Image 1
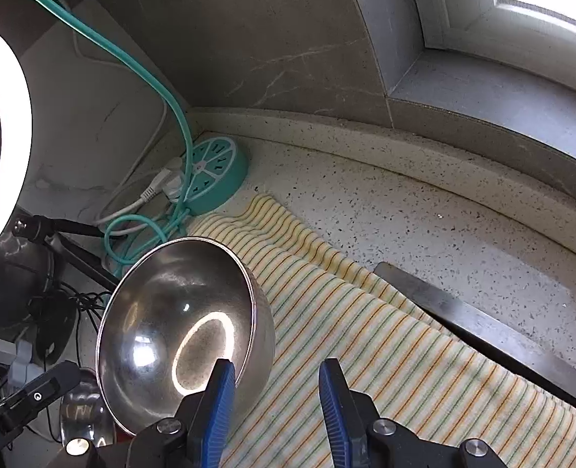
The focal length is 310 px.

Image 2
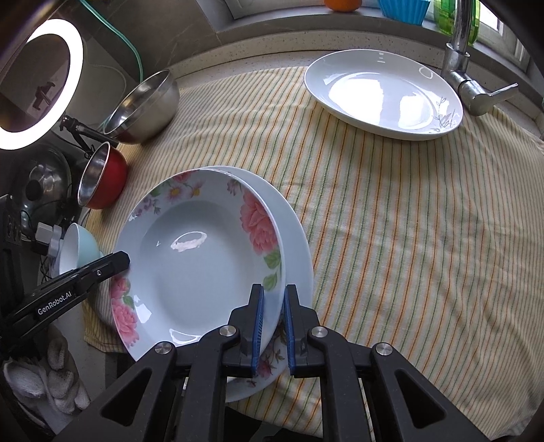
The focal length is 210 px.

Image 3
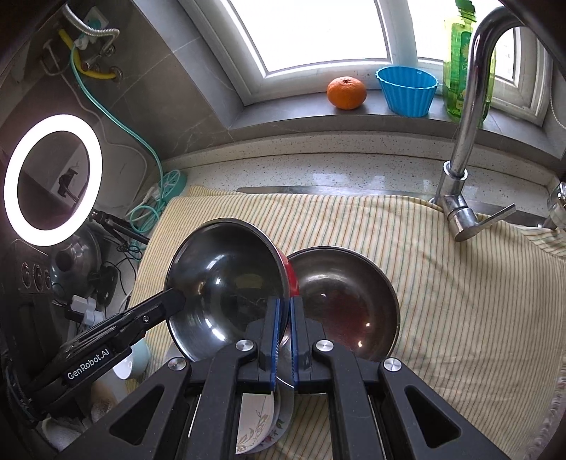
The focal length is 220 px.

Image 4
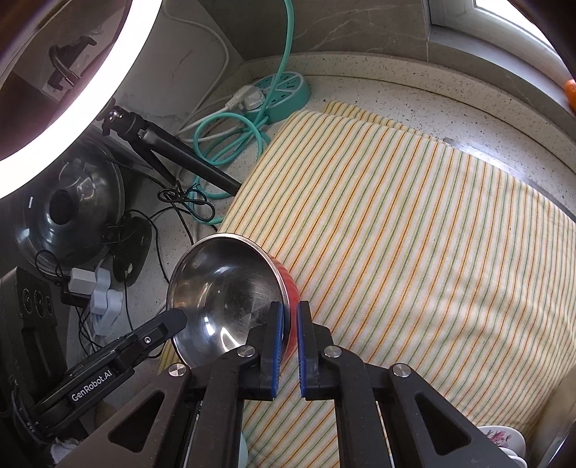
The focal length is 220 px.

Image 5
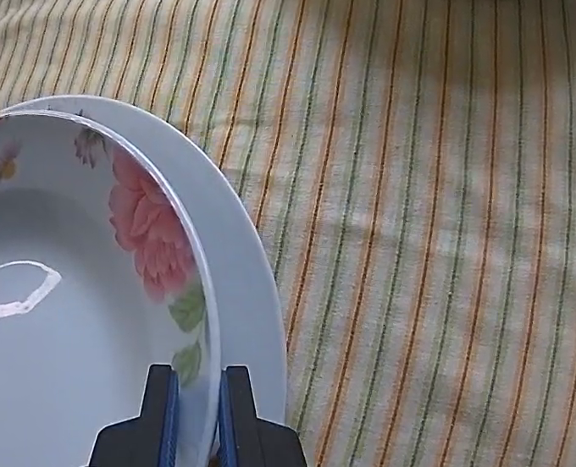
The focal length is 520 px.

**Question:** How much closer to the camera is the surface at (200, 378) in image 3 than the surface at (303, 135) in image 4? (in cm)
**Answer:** 15.8cm

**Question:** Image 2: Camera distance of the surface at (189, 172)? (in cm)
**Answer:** 16.2cm

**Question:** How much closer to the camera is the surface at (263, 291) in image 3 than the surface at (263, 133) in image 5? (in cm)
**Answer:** 2.6cm

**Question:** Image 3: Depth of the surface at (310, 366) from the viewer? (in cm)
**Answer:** 7.1cm

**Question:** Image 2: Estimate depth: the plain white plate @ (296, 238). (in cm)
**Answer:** 13.3cm

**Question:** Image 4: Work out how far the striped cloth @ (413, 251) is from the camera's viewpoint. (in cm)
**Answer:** 15.0cm

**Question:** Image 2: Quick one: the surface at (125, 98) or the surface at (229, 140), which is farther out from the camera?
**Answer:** The surface at (125, 98)

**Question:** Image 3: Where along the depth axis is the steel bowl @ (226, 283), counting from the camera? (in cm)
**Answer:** 16.8cm

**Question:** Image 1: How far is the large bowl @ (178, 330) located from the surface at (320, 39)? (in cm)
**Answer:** 25.9cm

